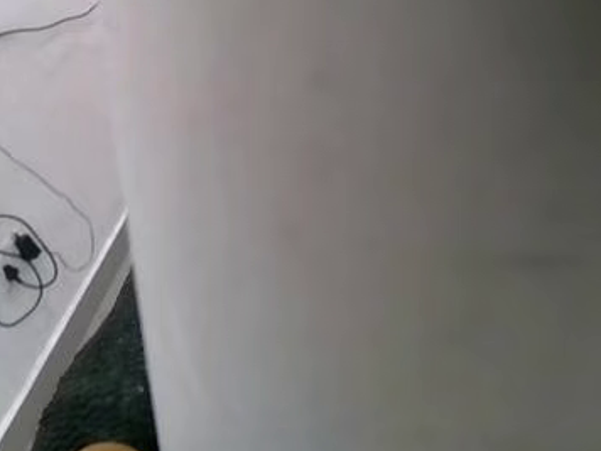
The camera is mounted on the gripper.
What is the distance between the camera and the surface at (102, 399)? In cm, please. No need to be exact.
8 cm or so.
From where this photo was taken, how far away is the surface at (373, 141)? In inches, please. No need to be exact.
The depth is 2 in.
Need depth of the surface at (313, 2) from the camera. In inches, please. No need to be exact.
Roughly 2 in from the viewpoint.
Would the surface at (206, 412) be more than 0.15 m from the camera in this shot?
no
